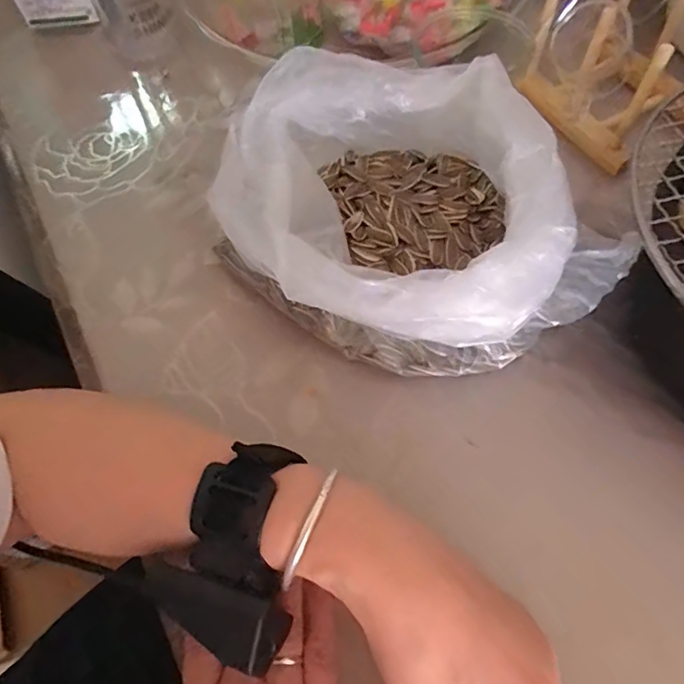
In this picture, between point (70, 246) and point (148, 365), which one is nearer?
point (148, 365)

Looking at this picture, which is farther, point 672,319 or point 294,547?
point 672,319

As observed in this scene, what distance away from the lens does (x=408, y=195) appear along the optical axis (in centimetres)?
37.9

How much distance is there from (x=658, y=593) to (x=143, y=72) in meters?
0.62

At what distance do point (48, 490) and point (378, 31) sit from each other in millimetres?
484

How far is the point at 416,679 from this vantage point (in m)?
0.21

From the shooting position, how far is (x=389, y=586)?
215 mm

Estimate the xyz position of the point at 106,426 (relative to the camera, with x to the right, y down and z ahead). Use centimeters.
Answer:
(-14.0, 5.0, 31.3)

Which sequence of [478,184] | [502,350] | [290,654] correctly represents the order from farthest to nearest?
1. [478,184]
2. [502,350]
3. [290,654]

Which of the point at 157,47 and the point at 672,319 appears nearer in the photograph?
the point at 672,319

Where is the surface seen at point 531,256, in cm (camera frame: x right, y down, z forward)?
(10.0, -4.5, 27.7)

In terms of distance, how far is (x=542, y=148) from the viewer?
0.32 metres

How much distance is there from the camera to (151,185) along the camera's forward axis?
0.45 metres

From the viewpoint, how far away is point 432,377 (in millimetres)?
339

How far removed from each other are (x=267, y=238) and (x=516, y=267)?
5.33 inches

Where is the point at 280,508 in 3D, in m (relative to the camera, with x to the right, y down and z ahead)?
(-0.027, 0.073, 0.231)

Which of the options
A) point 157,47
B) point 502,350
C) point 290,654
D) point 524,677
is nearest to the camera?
point 524,677

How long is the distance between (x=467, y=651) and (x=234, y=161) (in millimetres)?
287

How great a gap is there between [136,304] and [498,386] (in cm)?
26.4

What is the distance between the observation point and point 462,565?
8.83 inches

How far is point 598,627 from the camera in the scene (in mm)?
287

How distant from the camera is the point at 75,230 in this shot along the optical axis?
42.7 centimetres

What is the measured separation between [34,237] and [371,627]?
387 mm
